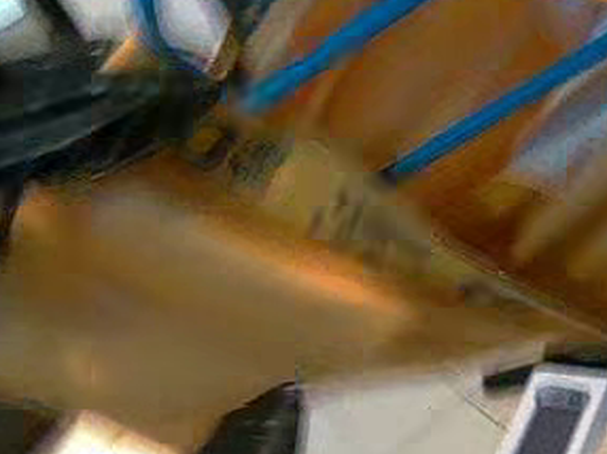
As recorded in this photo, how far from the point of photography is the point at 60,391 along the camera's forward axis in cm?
26.9

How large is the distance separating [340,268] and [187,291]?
4.3cm

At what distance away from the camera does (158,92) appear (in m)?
0.214

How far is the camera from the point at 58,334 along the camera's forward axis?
25.7cm

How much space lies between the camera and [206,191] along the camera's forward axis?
0.232m

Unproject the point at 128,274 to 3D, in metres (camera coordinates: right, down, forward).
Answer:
(-0.047, 0.013, 0.243)

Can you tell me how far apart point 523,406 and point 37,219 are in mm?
1018

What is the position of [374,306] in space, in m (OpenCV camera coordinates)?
(0.020, 0.022, 0.241)

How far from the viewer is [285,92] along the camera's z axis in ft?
0.742

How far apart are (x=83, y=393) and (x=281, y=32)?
0.414 ft

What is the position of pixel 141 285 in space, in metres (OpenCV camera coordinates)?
(-0.044, 0.016, 0.244)

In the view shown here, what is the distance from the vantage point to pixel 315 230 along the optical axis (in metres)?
0.238

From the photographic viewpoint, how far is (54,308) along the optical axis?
0.823 ft

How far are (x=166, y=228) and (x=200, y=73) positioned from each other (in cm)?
4.2

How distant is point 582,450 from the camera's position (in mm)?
1049

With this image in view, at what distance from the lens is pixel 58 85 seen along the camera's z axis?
0.720ft

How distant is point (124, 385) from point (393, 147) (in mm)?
110

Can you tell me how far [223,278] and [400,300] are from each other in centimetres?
4.9
